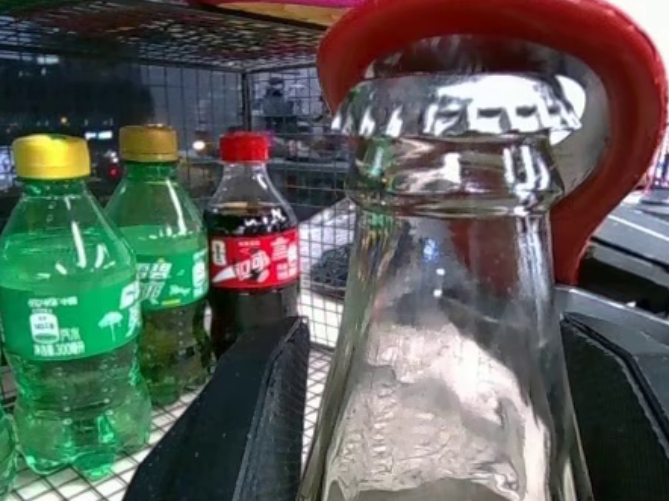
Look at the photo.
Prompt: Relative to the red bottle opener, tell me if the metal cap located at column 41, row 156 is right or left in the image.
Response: left

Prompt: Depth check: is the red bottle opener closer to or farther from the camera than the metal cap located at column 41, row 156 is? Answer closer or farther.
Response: closer

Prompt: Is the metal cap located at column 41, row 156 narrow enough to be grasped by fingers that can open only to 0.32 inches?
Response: nope

